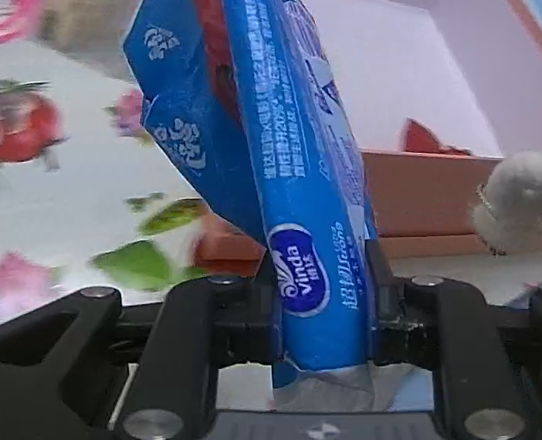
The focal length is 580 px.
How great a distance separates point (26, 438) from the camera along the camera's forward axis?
59mm

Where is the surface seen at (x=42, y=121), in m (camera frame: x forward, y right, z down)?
(0.398, -0.168, -0.067)

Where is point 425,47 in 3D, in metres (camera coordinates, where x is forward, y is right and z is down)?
(0.608, 0.171, -0.190)

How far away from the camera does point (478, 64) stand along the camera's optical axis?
574 mm

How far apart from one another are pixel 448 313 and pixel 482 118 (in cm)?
52.7

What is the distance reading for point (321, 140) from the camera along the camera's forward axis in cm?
12.3

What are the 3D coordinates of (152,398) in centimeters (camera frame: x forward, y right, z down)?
(7.0, -1.5, 2.3)

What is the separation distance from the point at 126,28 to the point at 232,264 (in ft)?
0.680

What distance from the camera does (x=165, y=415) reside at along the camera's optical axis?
66mm

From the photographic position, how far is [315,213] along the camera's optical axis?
0.116m

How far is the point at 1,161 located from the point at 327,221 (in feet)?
1.063

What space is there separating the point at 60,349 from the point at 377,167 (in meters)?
0.270

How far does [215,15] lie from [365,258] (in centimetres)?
7.2

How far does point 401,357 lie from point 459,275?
1.201ft

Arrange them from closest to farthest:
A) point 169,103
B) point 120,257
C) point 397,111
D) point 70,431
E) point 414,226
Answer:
point 70,431 → point 169,103 → point 120,257 → point 414,226 → point 397,111

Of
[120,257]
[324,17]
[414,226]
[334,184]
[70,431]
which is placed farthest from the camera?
[324,17]

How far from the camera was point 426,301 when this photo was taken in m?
0.102

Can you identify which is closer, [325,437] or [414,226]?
[325,437]

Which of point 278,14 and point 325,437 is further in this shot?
point 278,14

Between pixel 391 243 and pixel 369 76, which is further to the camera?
pixel 369 76

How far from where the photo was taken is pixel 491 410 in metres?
0.063

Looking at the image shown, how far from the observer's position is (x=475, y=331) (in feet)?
0.274

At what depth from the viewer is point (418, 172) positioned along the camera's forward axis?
0.341 meters
